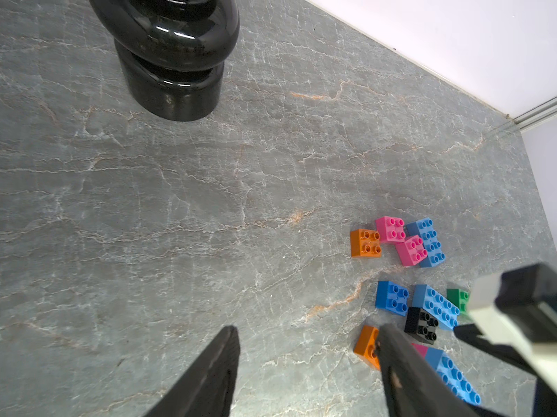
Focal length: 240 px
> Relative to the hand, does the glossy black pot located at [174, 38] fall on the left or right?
left
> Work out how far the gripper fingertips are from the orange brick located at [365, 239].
21.6 centimetres
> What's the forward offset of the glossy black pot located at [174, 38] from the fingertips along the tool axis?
14.5 centimetres
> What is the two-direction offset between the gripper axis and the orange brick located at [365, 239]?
right by 7.7 centimetres and down by 8.2 centimetres
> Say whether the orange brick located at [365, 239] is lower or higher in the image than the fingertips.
higher
